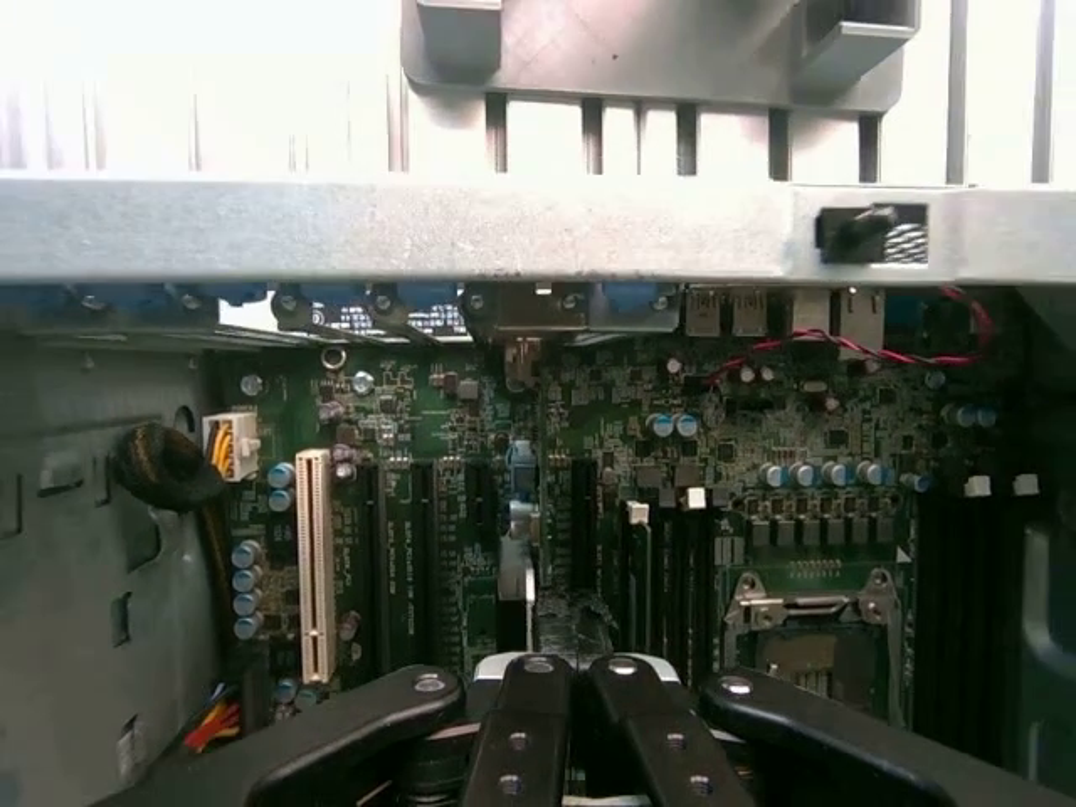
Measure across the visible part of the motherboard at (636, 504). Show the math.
Actual size ≈ 27.4 cm
Edge pixels: (231, 502), (917, 507)
Size in pixels = √((917 − 231)² + (507 − 502)²) = 686 px
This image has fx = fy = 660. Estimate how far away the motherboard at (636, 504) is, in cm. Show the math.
Distance from the camera = focal length × actual size / size in pixels = 660 × 27.4 / 686 = 26.4 cm
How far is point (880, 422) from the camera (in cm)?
26.7
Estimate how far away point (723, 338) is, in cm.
25.8
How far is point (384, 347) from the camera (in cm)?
25.2
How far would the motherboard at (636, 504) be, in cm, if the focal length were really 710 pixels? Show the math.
Distance from the camera = focal length × actual size / size in pixels = 710 × 27.4 / 686 = 28.4 cm
